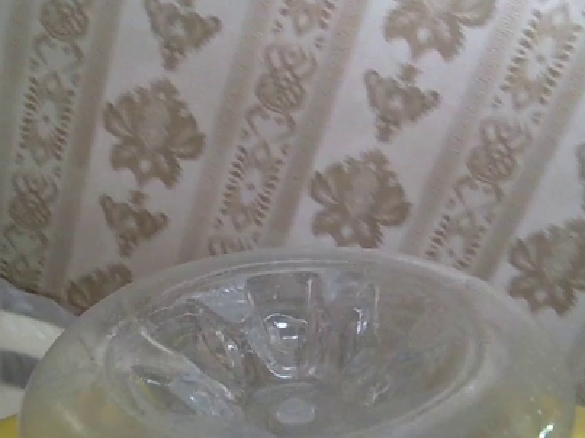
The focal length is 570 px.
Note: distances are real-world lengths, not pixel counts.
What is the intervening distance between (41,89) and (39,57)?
20 millimetres

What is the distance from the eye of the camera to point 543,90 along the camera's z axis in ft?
1.115

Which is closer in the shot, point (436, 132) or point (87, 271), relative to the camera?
point (436, 132)

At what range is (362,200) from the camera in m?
0.373

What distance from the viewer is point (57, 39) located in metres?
0.349

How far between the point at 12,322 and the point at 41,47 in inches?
6.93

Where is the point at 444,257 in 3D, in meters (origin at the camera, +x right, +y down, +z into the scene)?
(0.103, 0.026, 0.383)

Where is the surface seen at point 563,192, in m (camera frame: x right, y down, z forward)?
(0.174, -0.017, 0.362)

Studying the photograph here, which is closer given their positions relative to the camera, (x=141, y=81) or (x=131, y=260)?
(x=141, y=81)

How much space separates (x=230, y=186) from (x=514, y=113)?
18.6 centimetres

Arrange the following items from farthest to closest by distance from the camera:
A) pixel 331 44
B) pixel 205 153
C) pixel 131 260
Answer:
1. pixel 131 260
2. pixel 205 153
3. pixel 331 44

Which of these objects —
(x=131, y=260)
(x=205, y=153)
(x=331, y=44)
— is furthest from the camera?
(x=131, y=260)

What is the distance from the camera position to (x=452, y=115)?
349 millimetres

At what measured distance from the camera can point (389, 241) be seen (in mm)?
382

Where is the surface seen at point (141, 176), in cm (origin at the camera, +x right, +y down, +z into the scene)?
(-10.1, -2.9, 37.7)

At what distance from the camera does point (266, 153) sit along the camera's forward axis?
0.366m

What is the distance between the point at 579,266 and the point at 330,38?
224 millimetres

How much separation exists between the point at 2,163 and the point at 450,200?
0.301 metres

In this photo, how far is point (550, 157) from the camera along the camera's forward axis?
0.354 m

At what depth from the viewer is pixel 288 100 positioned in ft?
1.159

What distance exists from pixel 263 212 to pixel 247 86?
8.4 cm

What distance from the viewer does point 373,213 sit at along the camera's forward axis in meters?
0.376
